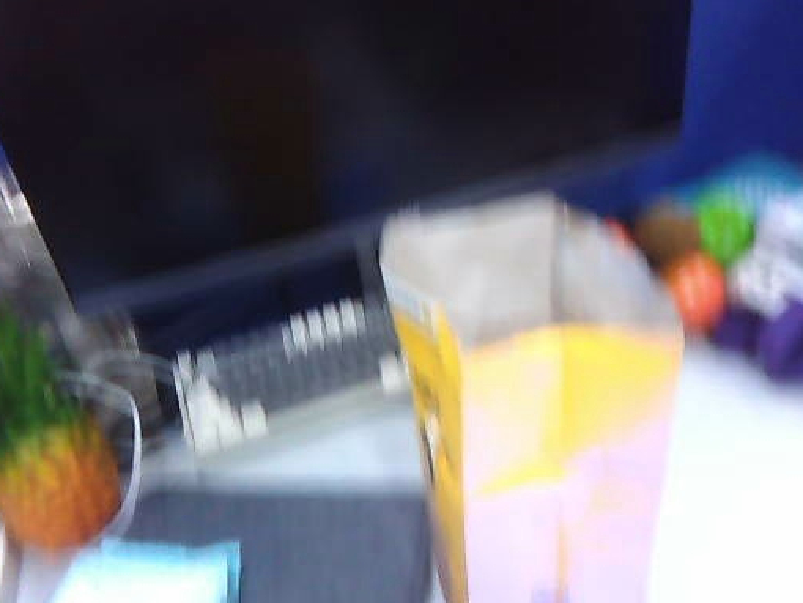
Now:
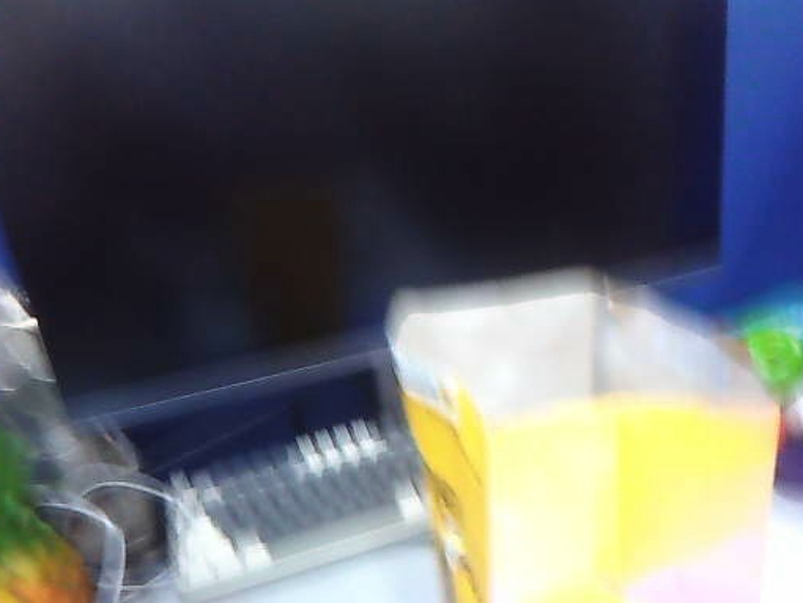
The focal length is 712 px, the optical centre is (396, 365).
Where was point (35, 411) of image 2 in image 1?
[46, 304]
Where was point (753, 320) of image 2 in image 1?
[708, 195]
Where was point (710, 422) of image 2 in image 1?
[632, 345]
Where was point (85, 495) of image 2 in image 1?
[102, 377]
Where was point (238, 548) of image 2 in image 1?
[240, 416]
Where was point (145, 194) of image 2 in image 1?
[133, 94]
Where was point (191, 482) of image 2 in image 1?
[195, 359]
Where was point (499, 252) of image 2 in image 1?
[473, 141]
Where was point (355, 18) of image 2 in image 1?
out of view
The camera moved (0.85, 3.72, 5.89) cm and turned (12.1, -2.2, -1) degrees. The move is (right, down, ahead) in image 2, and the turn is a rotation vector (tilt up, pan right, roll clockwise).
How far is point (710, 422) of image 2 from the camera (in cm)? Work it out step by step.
In image 1: (632, 345)
Lens distortion: small
Without the rotation = (632, 345) rotated by (-12.1, 2.2, 1) degrees = (666, 502)
Shift in y = 502 - 422 = 80 px
Pixels from centre = 502 - 365 = 137 px
Depth = (focal length × move down - pixels from centre × move ahead) / shift = (712 × 3.72 - 137 × 5.89) / 80 = (2648.64 - 806.93) / 80 = 1841.71 / 80 = 23.0 cm
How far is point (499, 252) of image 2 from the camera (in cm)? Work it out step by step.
In image 1: (473, 141)
Lens distortion: small
Without the rotation = (473, 141) rotated by (-12.1, 2.2, 1) degrees = (500, 299)
Shift in y = 299 - 252 = 47 px
Pixels from centre = 299 - 365 = -66 px
Depth = (focal length × move down - pixels from centre × move ahead) / shift = (712 × 3.72 - (-66) × 5.89) / 47 = (2648.64 - (-388.74)) / 47 = 3037.38 / 47 = 64.6 cm
